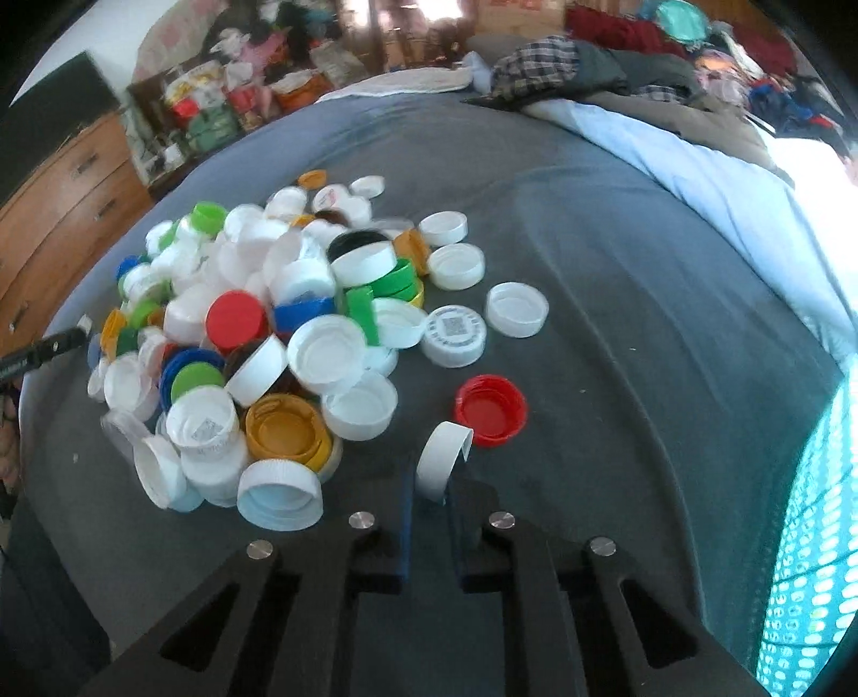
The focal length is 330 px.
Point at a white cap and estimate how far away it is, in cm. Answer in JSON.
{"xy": [442, 461], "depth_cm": 10.8}
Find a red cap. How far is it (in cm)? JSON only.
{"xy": [490, 410], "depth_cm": 14.0}
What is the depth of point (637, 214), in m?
0.250
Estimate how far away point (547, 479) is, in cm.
12.5
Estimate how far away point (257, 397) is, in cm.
11.2
